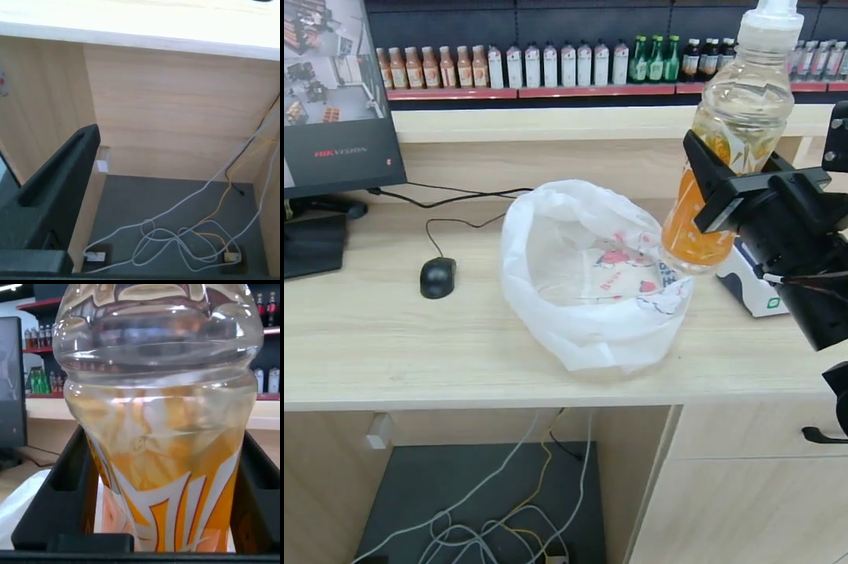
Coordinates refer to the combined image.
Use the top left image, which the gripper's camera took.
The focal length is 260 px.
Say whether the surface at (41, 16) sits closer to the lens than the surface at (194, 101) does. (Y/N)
Y.

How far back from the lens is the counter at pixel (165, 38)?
It's 26.8 cm away.

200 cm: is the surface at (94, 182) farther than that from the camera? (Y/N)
N.

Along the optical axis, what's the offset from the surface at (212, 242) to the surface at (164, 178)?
Roughly 23.0 cm farther from the camera.

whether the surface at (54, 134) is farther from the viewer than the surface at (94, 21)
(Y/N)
Y.

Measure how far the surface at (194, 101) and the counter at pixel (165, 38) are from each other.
Roughly 75.1 cm.

